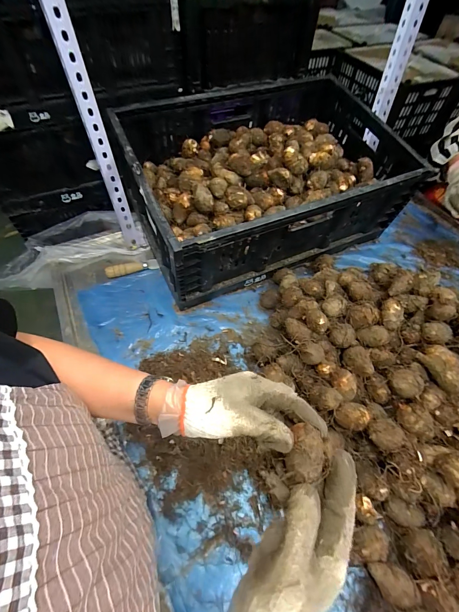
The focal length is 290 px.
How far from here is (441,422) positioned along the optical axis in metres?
0.453

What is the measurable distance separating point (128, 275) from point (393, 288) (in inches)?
23.17

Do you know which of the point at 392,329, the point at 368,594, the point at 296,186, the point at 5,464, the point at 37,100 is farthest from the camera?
the point at 37,100

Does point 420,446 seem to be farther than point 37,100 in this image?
No

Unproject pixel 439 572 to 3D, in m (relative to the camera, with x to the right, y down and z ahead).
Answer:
(0.274, 0.348, 0.373)

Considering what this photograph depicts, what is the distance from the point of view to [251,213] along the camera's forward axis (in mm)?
596

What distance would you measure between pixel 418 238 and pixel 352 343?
1.655ft

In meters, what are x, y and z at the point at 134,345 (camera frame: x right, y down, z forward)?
(-0.201, 0.083, 0.603)

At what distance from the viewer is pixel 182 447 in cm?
47.7

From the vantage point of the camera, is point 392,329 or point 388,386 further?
point 392,329

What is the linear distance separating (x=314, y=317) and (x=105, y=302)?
0.462 m

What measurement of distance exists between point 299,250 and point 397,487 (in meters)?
0.490

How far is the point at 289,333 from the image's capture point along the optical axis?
547mm

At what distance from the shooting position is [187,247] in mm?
469

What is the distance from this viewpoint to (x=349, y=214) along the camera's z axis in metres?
0.630

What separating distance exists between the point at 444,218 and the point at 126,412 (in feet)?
3.207

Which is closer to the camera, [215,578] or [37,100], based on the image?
[215,578]

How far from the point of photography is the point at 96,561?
0.692 ft

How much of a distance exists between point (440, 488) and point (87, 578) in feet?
1.492

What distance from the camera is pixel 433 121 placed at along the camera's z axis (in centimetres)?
128.6

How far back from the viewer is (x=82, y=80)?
0.476 meters

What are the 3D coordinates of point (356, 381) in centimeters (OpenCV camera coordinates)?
(22.0, 13.0, 49.4)

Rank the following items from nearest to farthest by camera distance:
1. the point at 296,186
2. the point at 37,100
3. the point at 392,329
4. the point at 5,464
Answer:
the point at 5,464, the point at 392,329, the point at 296,186, the point at 37,100
